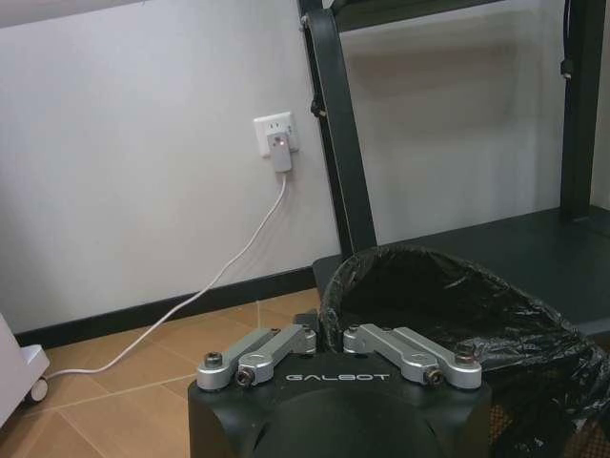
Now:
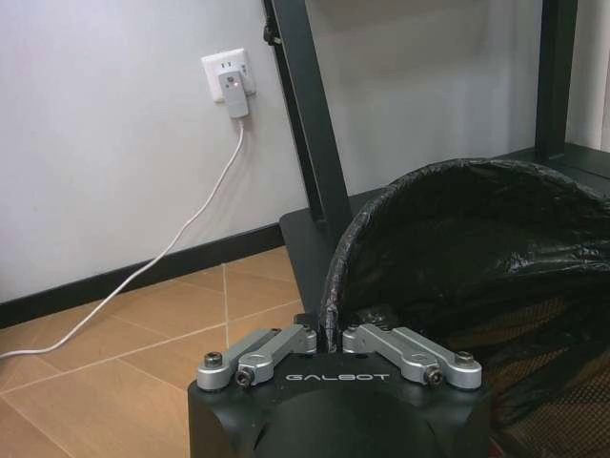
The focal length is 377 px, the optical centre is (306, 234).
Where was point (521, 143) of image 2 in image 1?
[547, 203]
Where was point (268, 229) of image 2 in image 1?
[302, 271]
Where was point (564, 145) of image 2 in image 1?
[589, 208]
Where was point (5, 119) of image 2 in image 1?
[85, 166]
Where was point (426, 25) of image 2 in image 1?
[456, 95]
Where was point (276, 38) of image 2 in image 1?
[322, 111]
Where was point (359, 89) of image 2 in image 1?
[392, 149]
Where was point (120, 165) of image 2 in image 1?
[175, 208]
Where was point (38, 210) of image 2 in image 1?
[101, 244]
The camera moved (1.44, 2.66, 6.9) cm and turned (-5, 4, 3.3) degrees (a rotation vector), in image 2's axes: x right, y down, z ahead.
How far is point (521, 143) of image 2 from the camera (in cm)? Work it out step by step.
Match in image 1: (547, 203)
Lens distortion: small
With the camera's turn undone = (547, 203) rotated by (5, -4, -3.3) degrees = (511, 159)
Disparity in y = 159 - 143 = 16 px
Pixels from centre = 159 - 234 = -75 px
Depth = (focal length · move down - pixels from centre · move ahead) / disparity = (377 · 2.66 - (-75) · 6.9) / 16 = (1002.82 - (-517.5)) / 16 = 1520.32 / 16 = 95.0 cm
